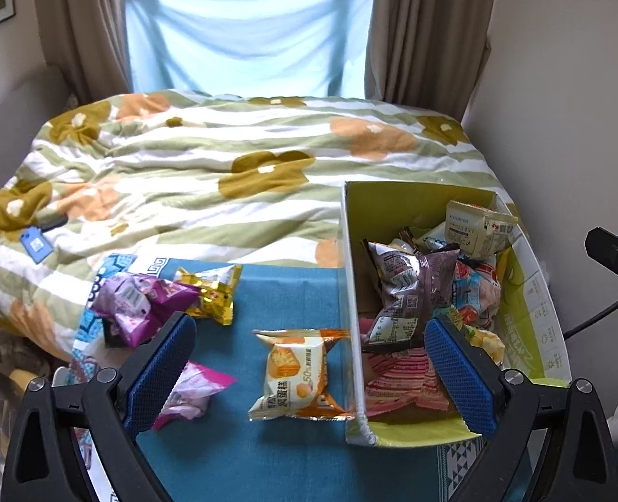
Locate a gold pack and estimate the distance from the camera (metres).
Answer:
(210, 294), 0.359 metres

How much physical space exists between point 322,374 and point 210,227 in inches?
21.04

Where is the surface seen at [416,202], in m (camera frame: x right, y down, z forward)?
(0.155, -0.068, 0.391)

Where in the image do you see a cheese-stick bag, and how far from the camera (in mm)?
[475,228], 335 mm

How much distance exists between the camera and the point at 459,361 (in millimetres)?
84

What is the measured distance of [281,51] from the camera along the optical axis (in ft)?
3.70

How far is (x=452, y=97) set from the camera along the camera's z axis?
1127mm

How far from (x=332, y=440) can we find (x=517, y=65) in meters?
1.25

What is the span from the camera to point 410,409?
28.1 cm

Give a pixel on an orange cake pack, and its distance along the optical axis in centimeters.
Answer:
(295, 374), 29.3 centimeters

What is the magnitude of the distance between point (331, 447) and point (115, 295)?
0.32 metres

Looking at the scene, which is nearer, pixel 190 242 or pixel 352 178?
pixel 190 242

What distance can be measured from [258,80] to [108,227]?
99.7 cm

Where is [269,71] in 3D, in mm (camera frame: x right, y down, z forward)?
(-193, -871, 1201)

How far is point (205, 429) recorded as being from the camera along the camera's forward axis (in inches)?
11.57

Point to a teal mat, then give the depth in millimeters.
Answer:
(265, 464), 273 millimeters

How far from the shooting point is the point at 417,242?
0.40 m

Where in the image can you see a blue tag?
[35, 241]

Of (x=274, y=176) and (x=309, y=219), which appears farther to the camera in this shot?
(x=274, y=176)

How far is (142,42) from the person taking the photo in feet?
3.20

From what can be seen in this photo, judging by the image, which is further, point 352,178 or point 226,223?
point 352,178

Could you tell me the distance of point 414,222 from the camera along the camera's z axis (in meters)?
0.41

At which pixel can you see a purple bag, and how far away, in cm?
(138,302), 29.3 cm
